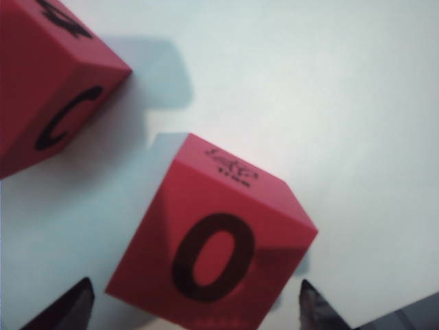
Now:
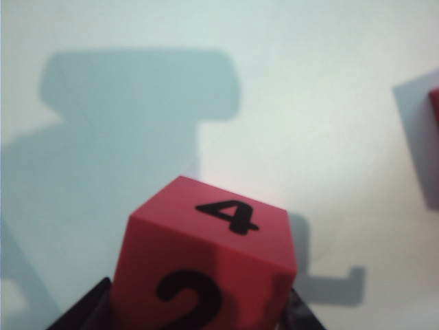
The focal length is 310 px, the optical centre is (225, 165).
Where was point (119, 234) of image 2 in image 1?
out of view
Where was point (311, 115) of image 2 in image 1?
out of view
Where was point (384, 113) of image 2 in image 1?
out of view
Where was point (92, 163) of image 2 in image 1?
out of view
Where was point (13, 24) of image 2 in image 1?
out of view
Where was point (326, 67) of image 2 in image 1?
out of view
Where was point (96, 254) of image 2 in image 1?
out of view
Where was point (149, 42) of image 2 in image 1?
out of view
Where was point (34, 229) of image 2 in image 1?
out of view
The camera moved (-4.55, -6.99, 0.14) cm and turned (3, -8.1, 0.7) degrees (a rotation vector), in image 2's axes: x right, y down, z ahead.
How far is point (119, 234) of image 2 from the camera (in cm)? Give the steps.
In image 1: out of view, so can't triangulate
Depth by eye ≈ 14.6 cm
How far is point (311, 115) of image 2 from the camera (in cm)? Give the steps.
In image 1: out of view, so can't triangulate
Depth by eye ≈ 12.5 cm
